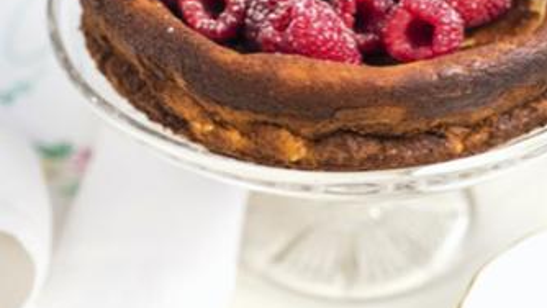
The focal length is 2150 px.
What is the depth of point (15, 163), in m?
0.763
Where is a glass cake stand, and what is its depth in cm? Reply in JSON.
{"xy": [348, 207], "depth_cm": 78.4}
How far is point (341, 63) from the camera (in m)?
0.661
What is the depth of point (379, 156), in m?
0.669
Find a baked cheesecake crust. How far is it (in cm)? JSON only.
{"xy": [361, 95], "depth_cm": 65.5}
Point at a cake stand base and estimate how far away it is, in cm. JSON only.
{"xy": [356, 243], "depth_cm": 77.4}
